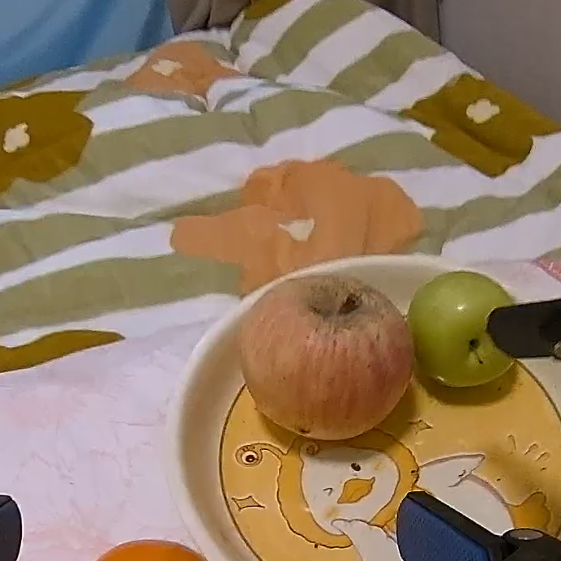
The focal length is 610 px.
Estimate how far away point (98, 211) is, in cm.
74.0
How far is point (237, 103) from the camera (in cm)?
82.4
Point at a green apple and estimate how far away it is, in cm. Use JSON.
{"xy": [451, 307], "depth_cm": 24.9}
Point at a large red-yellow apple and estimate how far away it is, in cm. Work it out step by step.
Location: (324, 347)
Edge pixels: (240, 357), (413, 357)
Size in pixels = 413 − 240 = 173 px
Actual size ≈ 6.9 cm
Distance = focal length × actual size ÷ size in pixels = 610 × 6.9 ÷ 173 = 24.3 cm
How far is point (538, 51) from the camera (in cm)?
92.6
